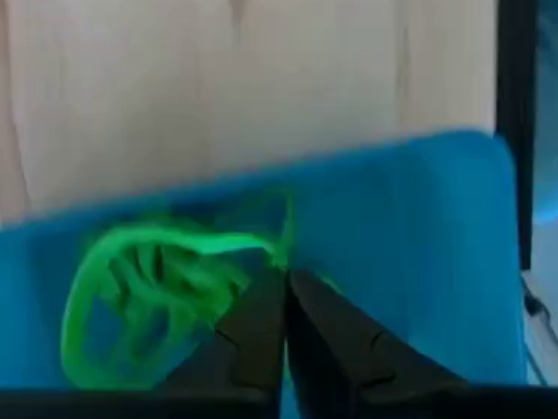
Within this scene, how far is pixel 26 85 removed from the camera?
185 millimetres

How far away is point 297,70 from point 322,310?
15.2 centimetres

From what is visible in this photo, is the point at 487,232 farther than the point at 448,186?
No

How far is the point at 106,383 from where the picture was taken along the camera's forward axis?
8.04 inches

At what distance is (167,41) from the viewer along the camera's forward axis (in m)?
0.197

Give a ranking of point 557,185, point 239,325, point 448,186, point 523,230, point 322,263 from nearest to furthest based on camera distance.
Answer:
point 239,325 → point 448,186 → point 322,263 → point 523,230 → point 557,185

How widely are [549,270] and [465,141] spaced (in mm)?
1220

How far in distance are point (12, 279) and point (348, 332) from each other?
6.36 inches

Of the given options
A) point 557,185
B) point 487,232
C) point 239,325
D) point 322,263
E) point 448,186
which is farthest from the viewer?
point 557,185

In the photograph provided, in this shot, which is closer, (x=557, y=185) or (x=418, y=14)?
(x=418, y=14)

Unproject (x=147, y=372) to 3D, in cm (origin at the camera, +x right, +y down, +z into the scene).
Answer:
(-5.8, 7.2, 21.2)

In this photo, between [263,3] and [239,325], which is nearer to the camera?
[239,325]

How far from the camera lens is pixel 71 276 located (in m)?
0.203

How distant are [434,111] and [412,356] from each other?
188 millimetres

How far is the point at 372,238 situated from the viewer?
238 millimetres

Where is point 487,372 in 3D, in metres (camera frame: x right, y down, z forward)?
(0.081, 0.064, 0.198)

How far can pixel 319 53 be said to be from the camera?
0.216 metres

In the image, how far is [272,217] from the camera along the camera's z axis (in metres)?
0.221

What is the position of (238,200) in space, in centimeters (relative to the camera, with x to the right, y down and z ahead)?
(-1.8, -0.4, 21.5)

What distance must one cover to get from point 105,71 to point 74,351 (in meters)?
0.115

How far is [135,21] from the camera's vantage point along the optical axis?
0.631 ft

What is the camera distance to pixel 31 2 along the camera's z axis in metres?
0.181

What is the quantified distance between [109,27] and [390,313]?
18.3 centimetres
